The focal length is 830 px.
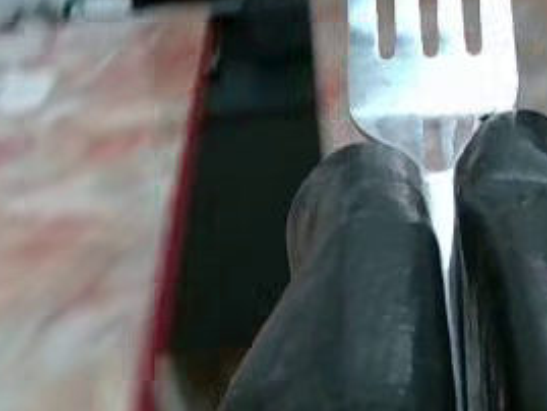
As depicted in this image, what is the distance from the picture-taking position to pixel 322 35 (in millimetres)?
582

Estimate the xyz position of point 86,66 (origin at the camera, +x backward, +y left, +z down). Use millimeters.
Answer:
(-666, 140, -105)

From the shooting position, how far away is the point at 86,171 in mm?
474

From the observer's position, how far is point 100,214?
424 millimetres

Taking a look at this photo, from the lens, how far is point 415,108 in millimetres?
110

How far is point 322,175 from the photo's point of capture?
9.2 cm

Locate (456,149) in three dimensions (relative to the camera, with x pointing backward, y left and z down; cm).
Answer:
(-10.6, -2.4, -0.7)

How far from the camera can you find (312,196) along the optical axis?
0.293 feet

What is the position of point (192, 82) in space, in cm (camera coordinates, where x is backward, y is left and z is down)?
(-58.7, 5.4, -8.4)

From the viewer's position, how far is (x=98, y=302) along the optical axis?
35.1 centimetres

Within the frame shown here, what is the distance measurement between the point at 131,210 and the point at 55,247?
4.1 cm

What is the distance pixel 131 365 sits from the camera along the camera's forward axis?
308 millimetres

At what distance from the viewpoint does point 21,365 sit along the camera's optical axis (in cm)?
32.1

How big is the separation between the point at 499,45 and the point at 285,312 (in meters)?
0.06
